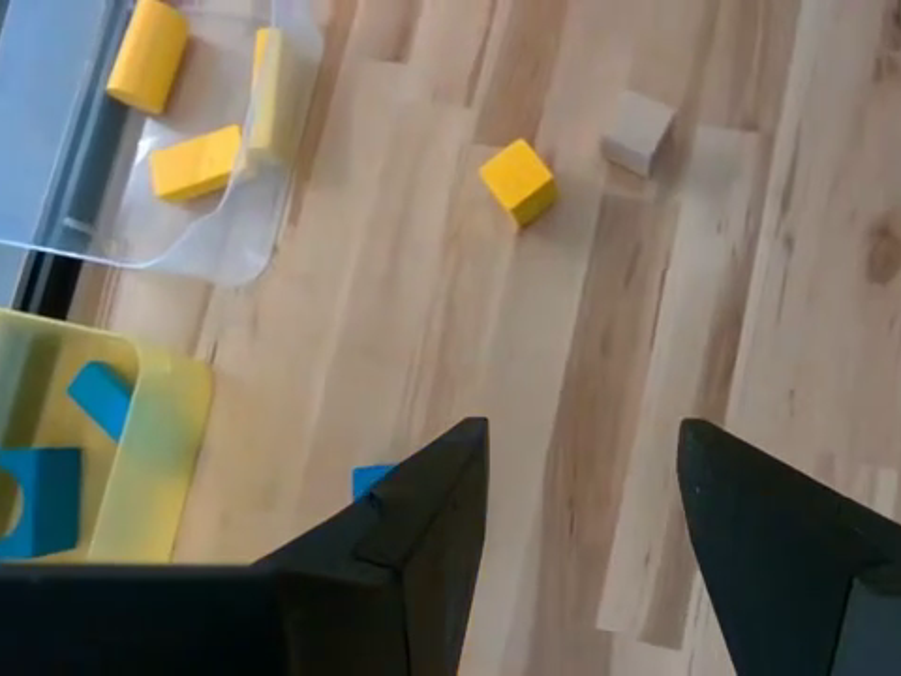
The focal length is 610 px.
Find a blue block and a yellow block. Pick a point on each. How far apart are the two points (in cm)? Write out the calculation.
Blue block: pixel (98, 391), depth ≈ 35.1 cm
Yellow block: pixel (141, 76), depth ≈ 36.8 cm
Offset in the image plane ≈ 19.2 cm
Depth offset = 36.8 − 35.1 = 1.7 cm
Total distance = √(offset in the image plane² + depth offset²) = √(19.2² + 1.7²) = 19.3 cm
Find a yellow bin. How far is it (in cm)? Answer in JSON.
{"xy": [12, 355], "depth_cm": 35.3}
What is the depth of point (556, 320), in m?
0.336
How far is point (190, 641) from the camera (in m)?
0.035
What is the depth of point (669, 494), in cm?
31.5
